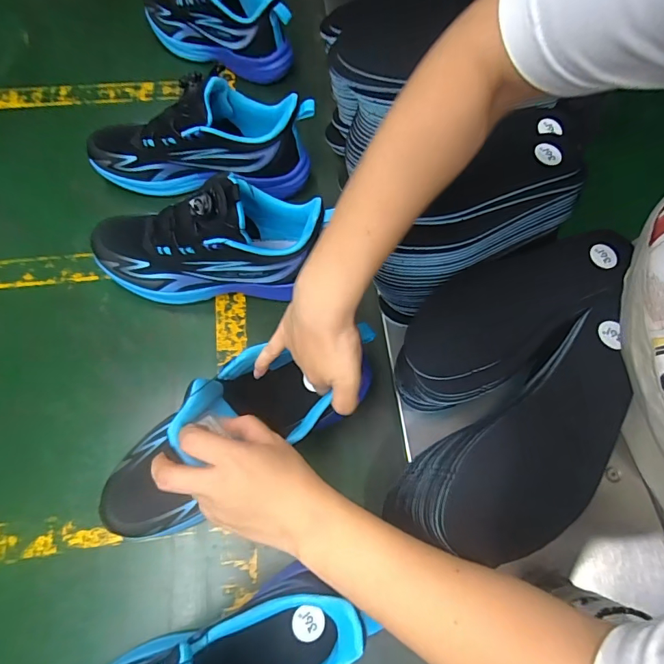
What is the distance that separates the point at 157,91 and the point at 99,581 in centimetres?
63.8

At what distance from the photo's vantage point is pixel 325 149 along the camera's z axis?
0.588 metres

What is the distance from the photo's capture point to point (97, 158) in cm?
53.9

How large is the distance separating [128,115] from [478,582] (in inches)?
26.95

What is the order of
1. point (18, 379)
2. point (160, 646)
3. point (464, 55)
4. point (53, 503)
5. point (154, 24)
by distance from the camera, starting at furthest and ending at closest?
point (154, 24), point (18, 379), point (53, 503), point (160, 646), point (464, 55)

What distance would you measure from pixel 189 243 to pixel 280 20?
37.5cm

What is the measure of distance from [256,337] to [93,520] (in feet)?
0.845

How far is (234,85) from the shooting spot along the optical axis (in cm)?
66.2

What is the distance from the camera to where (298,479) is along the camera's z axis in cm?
29.1

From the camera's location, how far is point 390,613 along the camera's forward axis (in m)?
0.248

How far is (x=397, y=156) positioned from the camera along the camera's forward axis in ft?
0.839

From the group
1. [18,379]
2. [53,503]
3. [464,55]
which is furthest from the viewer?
[18,379]

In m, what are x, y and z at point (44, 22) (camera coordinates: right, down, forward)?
(-0.454, -0.493, 0.683)

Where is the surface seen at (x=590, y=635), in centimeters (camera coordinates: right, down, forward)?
(13.6, 15.9, 22.2)

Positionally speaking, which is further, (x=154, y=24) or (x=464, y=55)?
(x=154, y=24)

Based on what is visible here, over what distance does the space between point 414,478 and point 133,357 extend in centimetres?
34.0

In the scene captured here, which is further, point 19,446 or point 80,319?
point 80,319

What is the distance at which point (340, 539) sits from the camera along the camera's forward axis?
0.889ft

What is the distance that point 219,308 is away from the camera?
0.517 m

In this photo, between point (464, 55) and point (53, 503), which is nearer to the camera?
point (464, 55)

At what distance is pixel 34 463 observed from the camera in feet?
1.521

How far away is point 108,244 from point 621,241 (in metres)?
0.549

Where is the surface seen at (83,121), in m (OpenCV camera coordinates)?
(-0.357, -0.305, 0.624)
